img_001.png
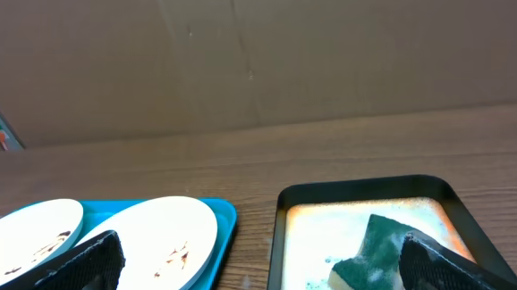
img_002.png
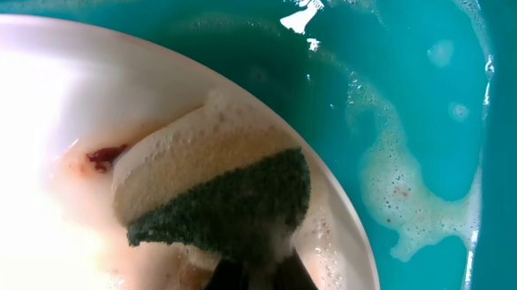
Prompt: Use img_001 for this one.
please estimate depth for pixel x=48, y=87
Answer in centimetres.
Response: 74.6 cm

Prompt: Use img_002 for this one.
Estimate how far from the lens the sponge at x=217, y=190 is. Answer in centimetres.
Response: 7.9 cm

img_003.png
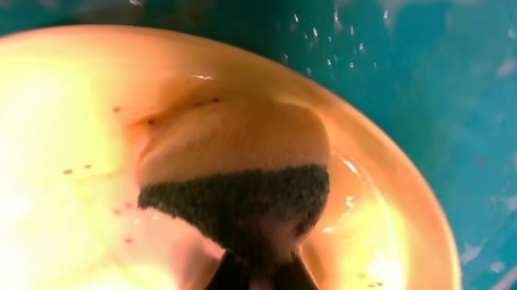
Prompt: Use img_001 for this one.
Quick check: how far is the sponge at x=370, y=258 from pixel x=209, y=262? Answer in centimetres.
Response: 16.7 cm

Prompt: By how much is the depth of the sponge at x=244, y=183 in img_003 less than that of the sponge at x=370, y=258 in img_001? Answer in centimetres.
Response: 18.2 cm

